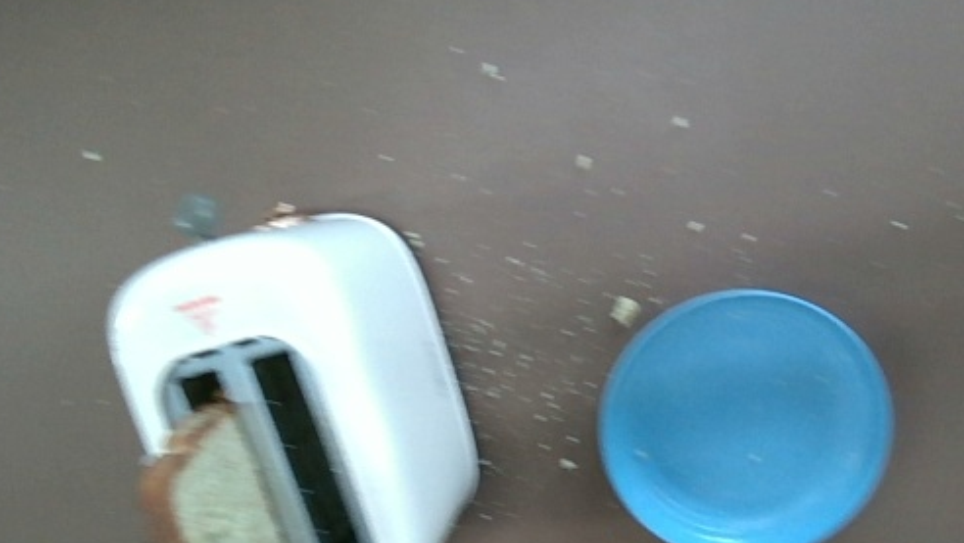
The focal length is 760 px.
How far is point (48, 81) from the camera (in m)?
0.516
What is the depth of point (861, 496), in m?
0.531
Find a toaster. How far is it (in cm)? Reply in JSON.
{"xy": [302, 320], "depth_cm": 38.0}
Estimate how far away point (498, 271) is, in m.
0.531
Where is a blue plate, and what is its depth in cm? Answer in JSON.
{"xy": [747, 408], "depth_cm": 53.9}
